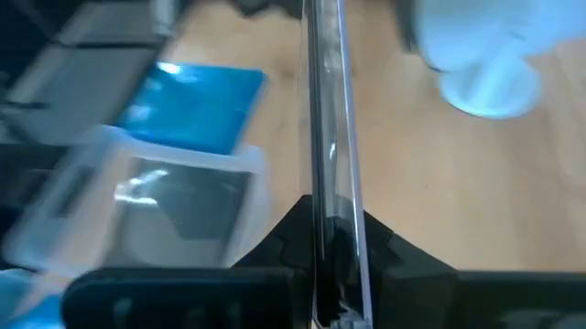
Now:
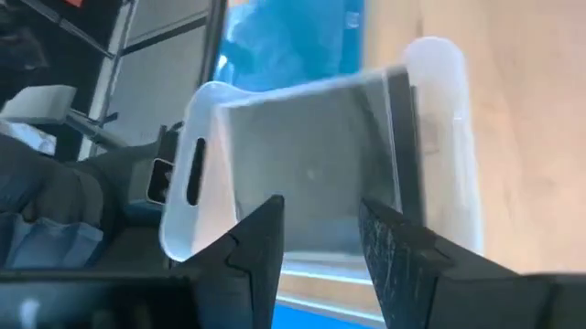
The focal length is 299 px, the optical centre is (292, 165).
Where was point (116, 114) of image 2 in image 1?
[46, 104]
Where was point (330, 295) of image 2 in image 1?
hidden
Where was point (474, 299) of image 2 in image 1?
on the gripper
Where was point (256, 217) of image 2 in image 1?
on the gripper
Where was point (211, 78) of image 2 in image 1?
[121, 115]
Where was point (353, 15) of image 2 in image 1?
[243, 102]
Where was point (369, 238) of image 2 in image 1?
on the gripper
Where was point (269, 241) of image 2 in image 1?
on the gripper
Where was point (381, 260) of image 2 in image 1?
on the gripper
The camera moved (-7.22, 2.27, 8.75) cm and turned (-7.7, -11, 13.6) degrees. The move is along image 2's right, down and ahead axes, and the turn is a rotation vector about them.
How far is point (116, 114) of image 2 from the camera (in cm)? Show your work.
In image 1: (46, 104)
Lens distortion: small
Corrected for the turn = (46, 104) rotated by (7.7, 11, -13.6) degrees = (115, 120)
Parallax in y = 120 - 114 = 6 px, too small to triangulate
Depth: about 172.2 cm
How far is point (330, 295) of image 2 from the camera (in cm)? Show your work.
In image 1: hidden, so can't triangulate
Depth: about 21.9 cm
